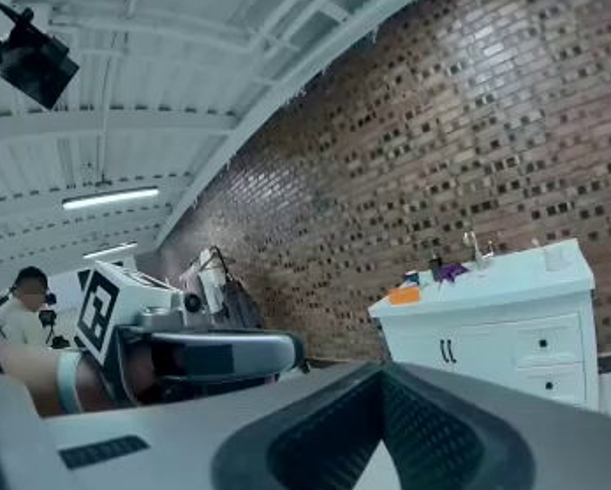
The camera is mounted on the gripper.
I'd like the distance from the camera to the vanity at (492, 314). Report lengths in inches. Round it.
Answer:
34 inches
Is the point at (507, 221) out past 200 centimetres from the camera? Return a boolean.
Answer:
false
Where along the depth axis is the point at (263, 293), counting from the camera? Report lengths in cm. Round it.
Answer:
314 centimetres
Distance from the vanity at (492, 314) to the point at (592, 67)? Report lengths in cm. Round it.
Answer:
129 centimetres
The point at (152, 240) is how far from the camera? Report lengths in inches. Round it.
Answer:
229 inches
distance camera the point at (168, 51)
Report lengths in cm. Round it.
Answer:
183 centimetres
